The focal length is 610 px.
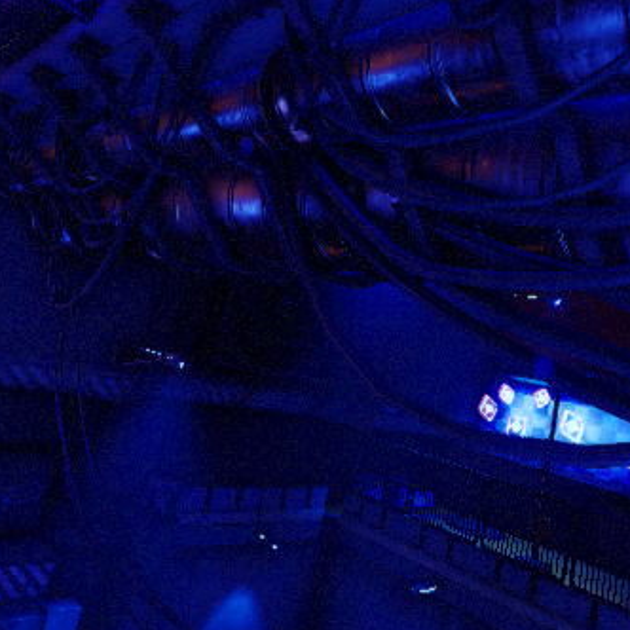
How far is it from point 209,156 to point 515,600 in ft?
44.5

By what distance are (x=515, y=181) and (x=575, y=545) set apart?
42.0ft

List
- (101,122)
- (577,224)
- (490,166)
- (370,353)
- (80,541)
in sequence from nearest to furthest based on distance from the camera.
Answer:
(577,224) → (490,166) → (101,122) → (80,541) → (370,353)

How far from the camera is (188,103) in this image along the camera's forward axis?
18.4 feet

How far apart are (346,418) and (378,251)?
16.6 m

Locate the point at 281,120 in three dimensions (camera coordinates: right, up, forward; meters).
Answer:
(-0.27, 1.70, 5.14)

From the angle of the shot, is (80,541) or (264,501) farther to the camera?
(264,501)

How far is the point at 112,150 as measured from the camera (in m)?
8.08

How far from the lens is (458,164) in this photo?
4.77m

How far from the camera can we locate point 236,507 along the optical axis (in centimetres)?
1817

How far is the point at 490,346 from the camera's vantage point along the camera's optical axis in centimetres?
411

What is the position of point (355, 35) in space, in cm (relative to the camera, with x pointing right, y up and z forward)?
(33, 223, 456)

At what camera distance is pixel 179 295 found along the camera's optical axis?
16.8 m

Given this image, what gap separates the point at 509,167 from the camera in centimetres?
439

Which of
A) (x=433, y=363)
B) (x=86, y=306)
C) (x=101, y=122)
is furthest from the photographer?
(x=433, y=363)

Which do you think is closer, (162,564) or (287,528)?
(162,564)

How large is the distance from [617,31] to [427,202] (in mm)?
1365

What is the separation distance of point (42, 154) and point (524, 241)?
8576 millimetres

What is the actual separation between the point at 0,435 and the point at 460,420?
15.6 metres

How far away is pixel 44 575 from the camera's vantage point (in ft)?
50.3

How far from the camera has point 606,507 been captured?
70.3 ft

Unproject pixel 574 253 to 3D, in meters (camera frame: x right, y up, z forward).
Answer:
(1.93, 0.47, 4.30)

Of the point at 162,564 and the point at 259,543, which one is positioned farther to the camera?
the point at 259,543
